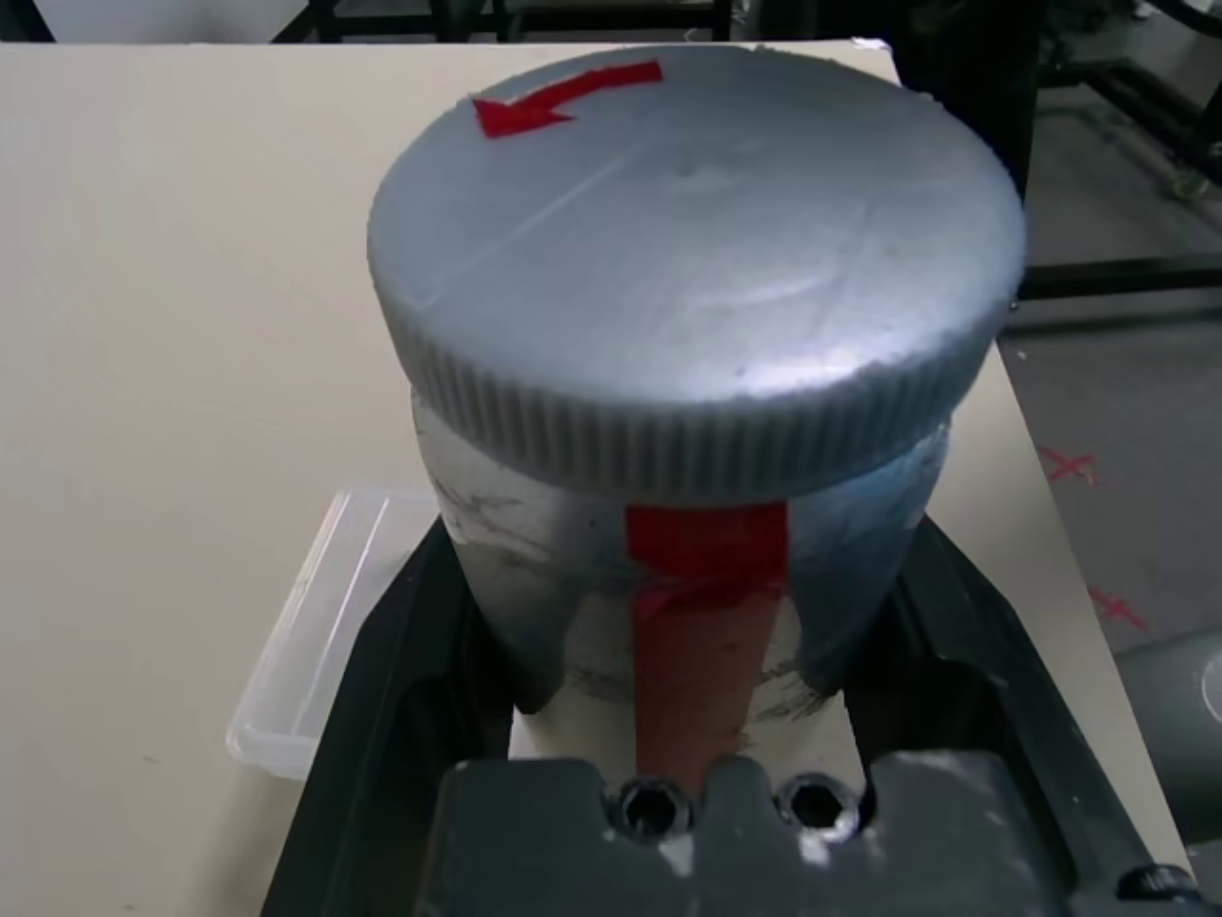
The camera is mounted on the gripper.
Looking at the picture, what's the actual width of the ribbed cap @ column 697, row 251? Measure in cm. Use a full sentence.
The estimated width of the ribbed cap @ column 697, row 251 is 5.1 cm.
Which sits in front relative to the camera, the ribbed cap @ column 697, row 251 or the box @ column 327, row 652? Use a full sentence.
Of the ribbed cap @ column 697, row 251 and the box @ column 327, row 652, the shallower in depth is the ribbed cap.
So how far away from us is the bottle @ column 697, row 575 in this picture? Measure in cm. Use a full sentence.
Looking through the camera, the bottle @ column 697, row 575 is about 6.4 cm away.
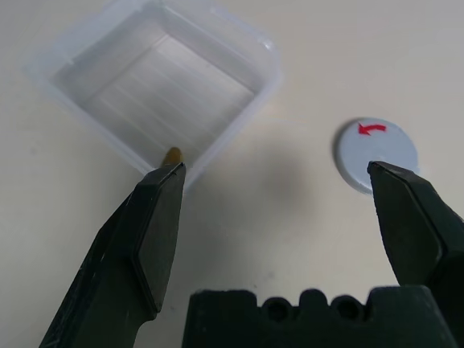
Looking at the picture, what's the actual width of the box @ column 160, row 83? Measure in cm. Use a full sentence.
The estimated width of the box @ column 160, row 83 is 10.7 cm.
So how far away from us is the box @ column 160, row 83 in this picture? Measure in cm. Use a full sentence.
Looking through the camera, the box @ column 160, row 83 is about 21.7 cm away.
